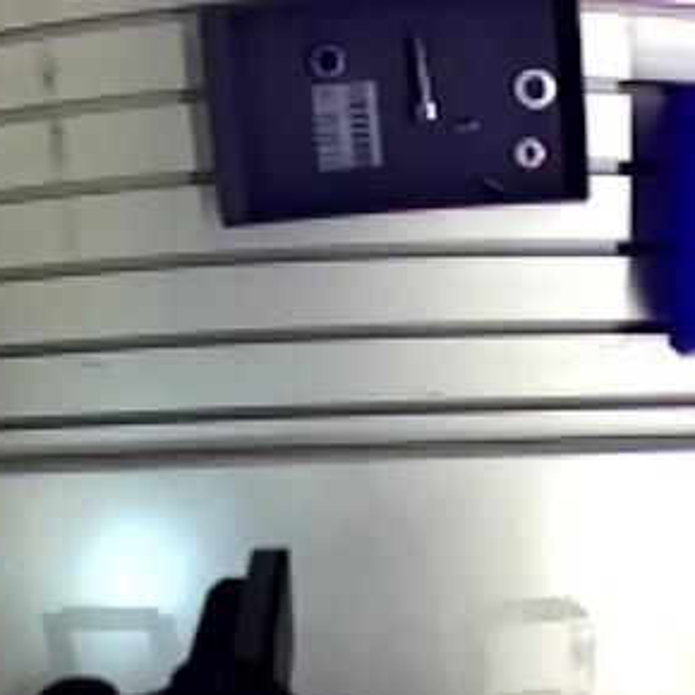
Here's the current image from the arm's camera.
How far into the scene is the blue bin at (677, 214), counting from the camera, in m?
0.513m

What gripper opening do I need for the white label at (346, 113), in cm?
3.8cm

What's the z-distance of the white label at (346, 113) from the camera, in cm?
50.0cm

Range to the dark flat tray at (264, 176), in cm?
51.4cm

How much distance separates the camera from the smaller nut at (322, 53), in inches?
18.9in

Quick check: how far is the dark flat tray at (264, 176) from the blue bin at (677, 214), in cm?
24.5cm

